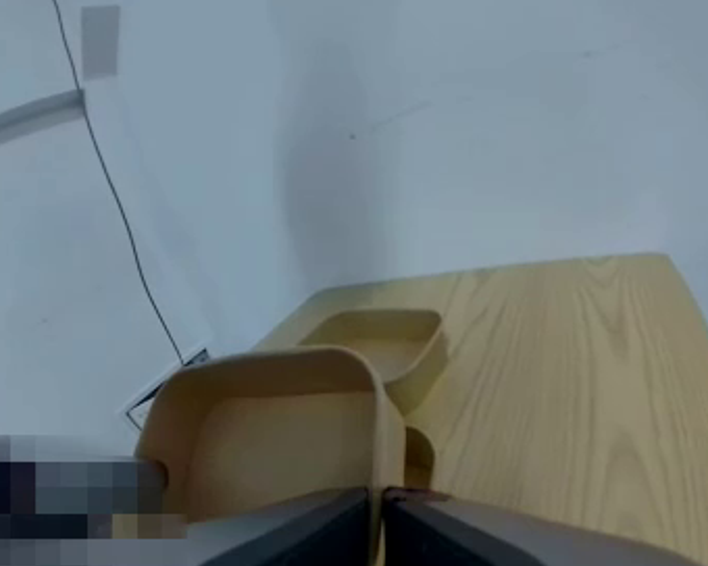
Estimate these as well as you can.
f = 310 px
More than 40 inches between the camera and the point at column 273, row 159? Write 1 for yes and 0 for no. 0
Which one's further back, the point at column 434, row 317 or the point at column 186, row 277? the point at column 186, row 277
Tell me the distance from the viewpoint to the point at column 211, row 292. It's about 34.6 inches away.
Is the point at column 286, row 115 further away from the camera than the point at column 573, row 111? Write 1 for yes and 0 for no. 1
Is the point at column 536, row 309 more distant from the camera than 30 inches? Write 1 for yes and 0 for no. 0
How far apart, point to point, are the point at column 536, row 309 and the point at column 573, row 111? About 9.1 inches apart.
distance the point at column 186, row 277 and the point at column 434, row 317 About 31.5 inches.
